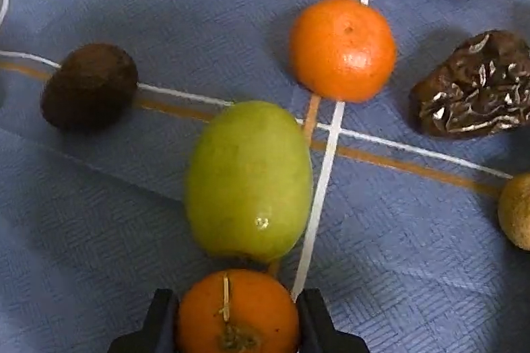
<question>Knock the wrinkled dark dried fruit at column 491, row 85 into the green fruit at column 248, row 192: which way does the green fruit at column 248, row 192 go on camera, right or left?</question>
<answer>left</answer>
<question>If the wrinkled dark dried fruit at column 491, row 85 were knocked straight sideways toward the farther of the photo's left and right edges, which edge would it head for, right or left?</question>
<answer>left</answer>
